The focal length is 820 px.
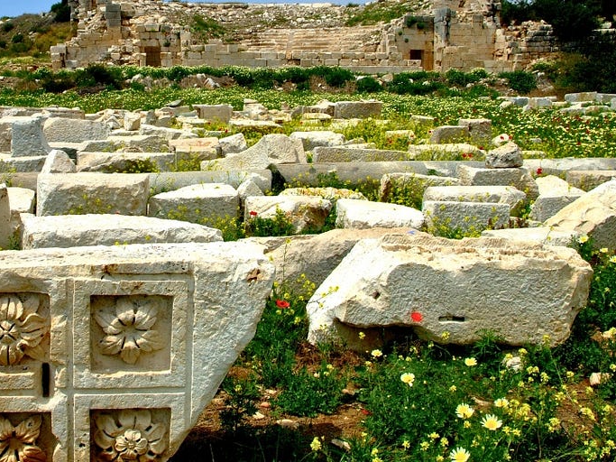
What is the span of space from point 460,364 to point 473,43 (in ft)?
94.1

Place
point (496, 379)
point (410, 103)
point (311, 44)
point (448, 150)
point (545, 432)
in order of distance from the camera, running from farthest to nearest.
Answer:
point (311, 44)
point (410, 103)
point (448, 150)
point (496, 379)
point (545, 432)

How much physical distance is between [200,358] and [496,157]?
233 inches

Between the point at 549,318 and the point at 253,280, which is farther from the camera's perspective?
the point at 549,318

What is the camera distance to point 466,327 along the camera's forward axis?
464cm

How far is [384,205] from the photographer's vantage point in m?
7.10

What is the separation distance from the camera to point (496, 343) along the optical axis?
474 centimetres

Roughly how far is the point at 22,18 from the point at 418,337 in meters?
46.8

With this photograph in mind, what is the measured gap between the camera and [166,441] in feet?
11.0

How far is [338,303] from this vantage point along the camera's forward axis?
467 cm

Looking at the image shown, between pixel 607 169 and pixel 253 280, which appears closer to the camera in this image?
pixel 253 280

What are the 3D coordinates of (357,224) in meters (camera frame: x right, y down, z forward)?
(0.40, -0.05, 6.60)

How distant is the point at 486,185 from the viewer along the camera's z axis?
8244 mm

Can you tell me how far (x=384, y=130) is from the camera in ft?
44.6

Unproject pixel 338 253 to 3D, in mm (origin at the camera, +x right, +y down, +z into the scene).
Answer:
(205, 149, 5533)

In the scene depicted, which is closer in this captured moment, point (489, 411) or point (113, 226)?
point (489, 411)

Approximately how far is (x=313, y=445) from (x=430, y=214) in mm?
3768

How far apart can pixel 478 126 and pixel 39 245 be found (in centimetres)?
909

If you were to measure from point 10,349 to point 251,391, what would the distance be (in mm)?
1324

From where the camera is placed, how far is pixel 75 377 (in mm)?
3238

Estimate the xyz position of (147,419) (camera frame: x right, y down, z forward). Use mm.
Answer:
(-660, 774, 3325)

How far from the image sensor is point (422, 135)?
13014mm

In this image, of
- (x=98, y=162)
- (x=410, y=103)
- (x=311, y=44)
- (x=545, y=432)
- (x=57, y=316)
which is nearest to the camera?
(x=57, y=316)
